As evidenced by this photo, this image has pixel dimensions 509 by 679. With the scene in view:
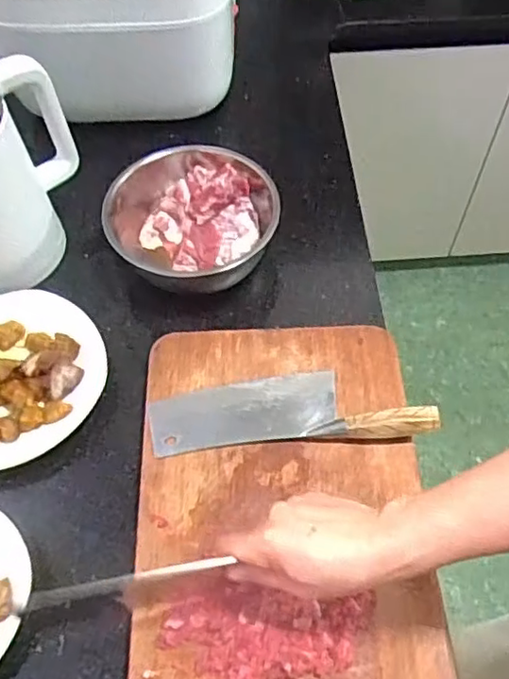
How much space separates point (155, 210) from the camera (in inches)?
31.16

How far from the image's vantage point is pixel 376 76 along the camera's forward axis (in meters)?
1.125

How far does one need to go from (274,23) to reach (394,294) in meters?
0.801

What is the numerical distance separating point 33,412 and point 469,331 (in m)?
1.207

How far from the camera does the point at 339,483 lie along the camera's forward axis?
61.2 cm

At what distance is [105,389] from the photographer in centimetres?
67.8

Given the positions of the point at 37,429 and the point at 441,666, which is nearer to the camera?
the point at 441,666

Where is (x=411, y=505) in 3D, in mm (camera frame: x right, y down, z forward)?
(111, 117, 450)

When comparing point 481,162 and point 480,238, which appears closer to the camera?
point 481,162

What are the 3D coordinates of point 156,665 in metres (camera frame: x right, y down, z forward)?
(-0.080, 0.266, 0.534)

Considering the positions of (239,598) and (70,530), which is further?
(70,530)

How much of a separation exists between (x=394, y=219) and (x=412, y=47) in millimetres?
501

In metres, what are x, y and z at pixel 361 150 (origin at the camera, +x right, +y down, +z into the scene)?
(0.228, -0.403, 1.325)

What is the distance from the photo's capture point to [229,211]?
76.7 centimetres

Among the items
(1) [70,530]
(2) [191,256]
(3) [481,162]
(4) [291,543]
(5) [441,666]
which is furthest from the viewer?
(3) [481,162]

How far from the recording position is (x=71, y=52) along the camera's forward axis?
0.759m

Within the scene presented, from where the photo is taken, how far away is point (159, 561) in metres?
0.573

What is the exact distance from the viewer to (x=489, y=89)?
1178mm

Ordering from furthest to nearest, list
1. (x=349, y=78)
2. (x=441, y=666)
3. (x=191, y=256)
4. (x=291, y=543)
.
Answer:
1. (x=349, y=78)
2. (x=191, y=256)
3. (x=441, y=666)
4. (x=291, y=543)

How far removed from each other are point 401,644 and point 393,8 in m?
0.988

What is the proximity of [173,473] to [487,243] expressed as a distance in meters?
1.256

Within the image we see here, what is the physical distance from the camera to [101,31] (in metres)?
0.735

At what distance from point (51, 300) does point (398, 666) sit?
1.635ft
